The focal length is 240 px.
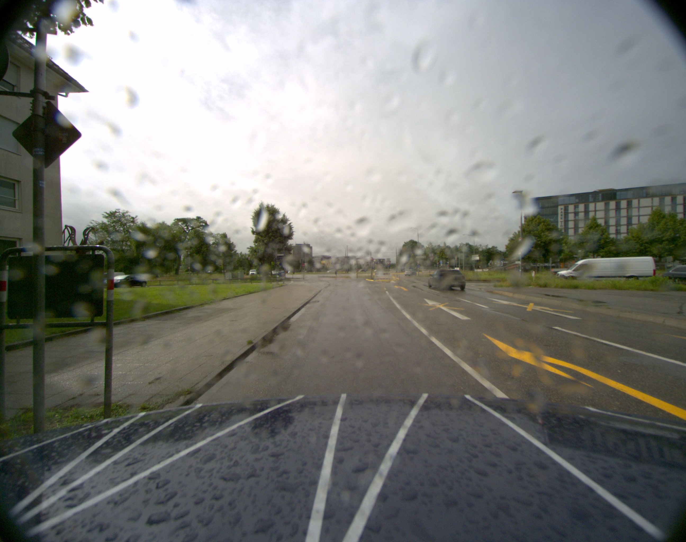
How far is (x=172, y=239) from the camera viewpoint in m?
42.9

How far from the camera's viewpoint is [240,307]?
411 inches

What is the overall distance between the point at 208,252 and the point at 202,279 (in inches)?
370

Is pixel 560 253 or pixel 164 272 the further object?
pixel 560 253

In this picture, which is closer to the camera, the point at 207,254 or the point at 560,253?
the point at 207,254

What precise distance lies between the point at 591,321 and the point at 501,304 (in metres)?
2.93

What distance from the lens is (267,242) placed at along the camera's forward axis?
3519cm

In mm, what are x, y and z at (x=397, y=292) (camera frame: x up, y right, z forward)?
(-1331, 3695, 16701)

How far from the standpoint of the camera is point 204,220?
54868 millimetres

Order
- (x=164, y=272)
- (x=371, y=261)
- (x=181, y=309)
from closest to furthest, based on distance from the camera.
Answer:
(x=181, y=309) < (x=371, y=261) < (x=164, y=272)

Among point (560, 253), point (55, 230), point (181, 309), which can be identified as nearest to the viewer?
point (181, 309)

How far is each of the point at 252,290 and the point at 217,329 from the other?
11042mm

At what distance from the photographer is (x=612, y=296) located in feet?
42.3

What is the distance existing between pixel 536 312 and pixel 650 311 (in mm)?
3038

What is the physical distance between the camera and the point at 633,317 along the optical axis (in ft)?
23.0

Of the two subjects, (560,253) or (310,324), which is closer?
(310,324)

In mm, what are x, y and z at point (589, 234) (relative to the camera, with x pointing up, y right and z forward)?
(8194, 51865, 50997)

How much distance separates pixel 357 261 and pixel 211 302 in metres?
32.4

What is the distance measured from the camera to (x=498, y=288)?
19017 millimetres

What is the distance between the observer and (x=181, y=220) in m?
50.4

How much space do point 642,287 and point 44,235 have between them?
111 feet

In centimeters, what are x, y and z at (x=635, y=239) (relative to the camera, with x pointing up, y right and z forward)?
(704, 5936, 4913)

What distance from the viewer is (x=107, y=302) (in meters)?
2.39
